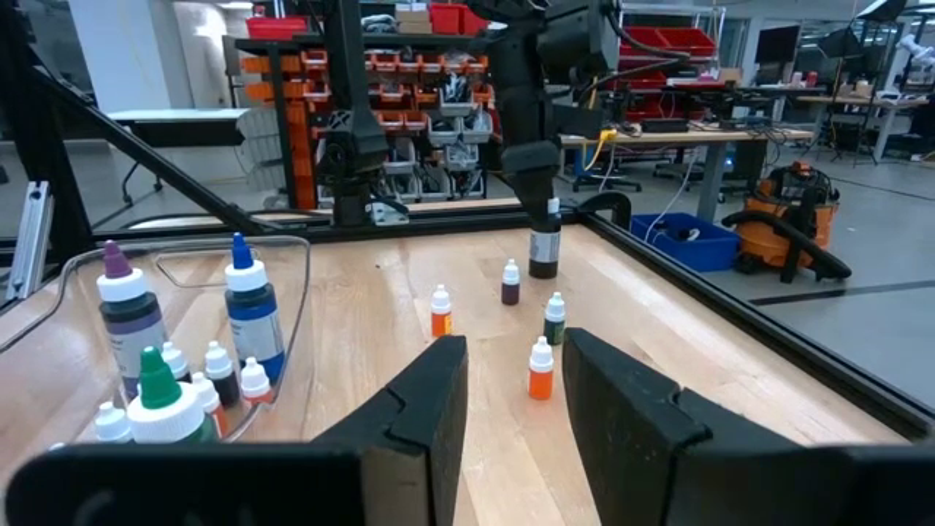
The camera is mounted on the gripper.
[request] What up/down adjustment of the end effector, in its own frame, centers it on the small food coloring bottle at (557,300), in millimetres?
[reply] 123 down
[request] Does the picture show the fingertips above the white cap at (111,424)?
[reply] yes
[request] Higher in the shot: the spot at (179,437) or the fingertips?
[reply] the fingertips
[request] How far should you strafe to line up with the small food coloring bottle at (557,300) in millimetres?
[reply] 68 to the right
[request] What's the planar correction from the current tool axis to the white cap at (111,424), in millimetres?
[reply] 211 to the left; 119 down
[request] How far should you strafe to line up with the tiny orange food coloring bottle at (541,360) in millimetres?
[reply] 42 to the right
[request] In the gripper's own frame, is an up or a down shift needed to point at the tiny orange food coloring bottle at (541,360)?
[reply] down
